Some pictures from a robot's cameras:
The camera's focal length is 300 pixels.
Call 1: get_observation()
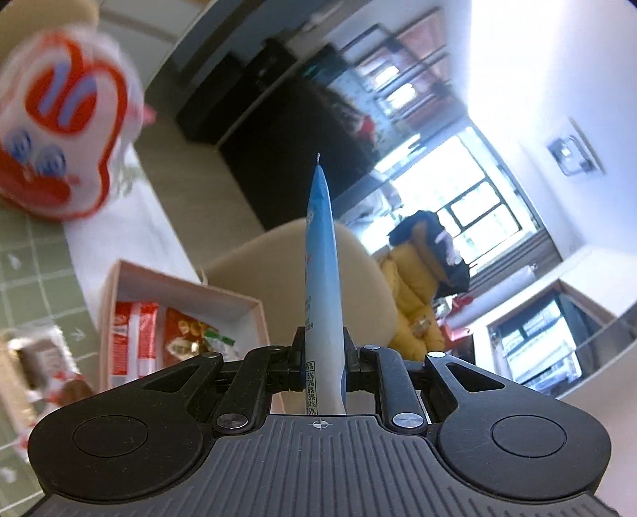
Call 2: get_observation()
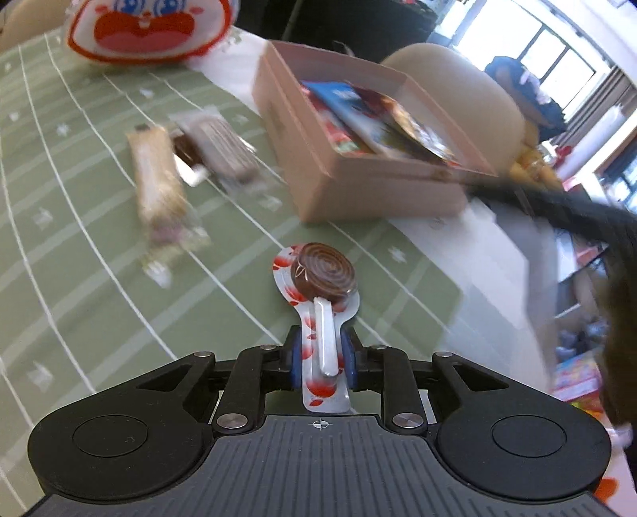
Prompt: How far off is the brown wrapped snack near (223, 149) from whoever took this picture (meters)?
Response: 0.210m

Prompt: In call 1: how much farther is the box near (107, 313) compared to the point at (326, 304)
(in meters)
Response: 0.113m

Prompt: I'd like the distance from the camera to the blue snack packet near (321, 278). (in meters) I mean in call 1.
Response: 0.122m

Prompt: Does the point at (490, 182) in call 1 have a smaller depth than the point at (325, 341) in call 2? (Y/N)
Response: N

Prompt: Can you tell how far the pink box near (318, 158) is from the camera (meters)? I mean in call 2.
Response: 0.189m

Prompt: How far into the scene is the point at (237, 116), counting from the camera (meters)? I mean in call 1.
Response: 2.101m

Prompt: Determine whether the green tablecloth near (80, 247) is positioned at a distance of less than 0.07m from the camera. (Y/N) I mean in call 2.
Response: N

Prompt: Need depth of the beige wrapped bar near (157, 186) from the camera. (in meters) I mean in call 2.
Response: 0.169m

